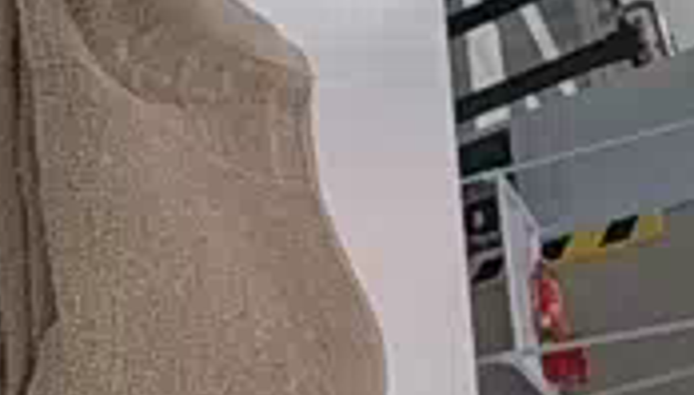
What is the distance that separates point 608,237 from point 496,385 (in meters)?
0.52

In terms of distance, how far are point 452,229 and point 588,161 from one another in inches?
80.88

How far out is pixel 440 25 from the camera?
0.82 meters

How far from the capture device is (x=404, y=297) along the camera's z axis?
0.55 metres

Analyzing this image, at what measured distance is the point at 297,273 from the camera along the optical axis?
0.36m

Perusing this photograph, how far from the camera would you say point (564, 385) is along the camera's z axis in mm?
2093

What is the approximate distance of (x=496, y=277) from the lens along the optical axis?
253.7cm

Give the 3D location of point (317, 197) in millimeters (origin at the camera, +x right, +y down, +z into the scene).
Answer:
(-14, 1, 400)

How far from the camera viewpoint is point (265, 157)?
37.6 centimetres

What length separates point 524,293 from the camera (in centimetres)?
211.4

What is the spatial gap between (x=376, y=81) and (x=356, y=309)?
0.29 m

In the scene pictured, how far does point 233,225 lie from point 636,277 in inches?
84.62

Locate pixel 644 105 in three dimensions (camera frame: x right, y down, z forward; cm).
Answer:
(87.5, -26.3, 268.8)

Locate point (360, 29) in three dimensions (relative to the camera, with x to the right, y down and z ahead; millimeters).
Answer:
(8, -118, 641)

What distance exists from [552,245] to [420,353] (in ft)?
6.67

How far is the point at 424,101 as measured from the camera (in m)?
0.71

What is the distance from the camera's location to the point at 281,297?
33.6 centimetres
